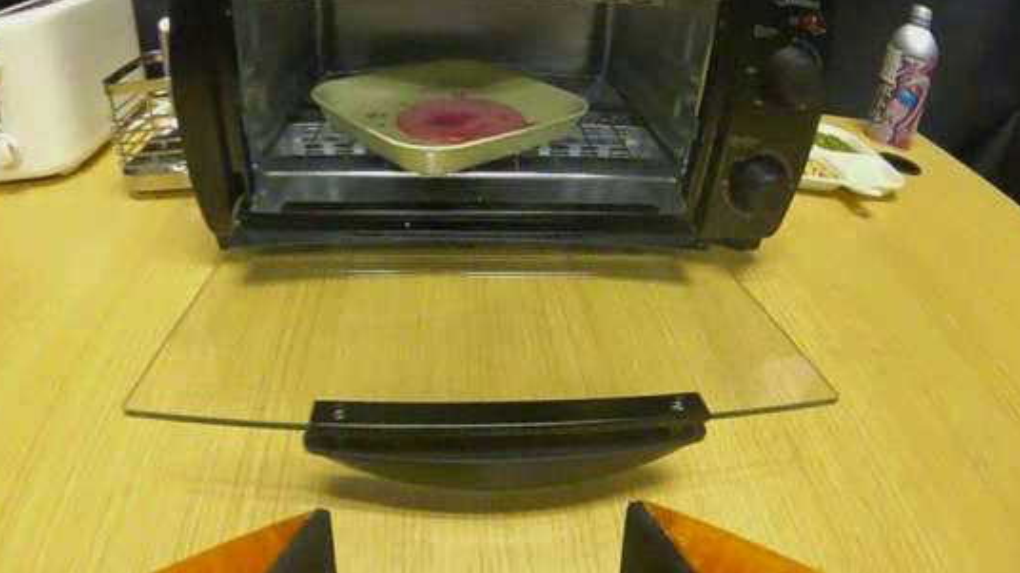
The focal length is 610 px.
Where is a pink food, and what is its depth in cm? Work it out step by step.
Position in the image: (453, 117)
Opposite edges: (396, 120), (526, 120)
Size in pixels = 526 - 396 = 130 px
True size ~ 7.8 cm
Distance = focal length * true size / size in pixels = 610 * 7.8 / 130 = 36.6 cm
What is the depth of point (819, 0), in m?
0.250
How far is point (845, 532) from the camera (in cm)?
19.3
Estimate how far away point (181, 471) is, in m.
0.211
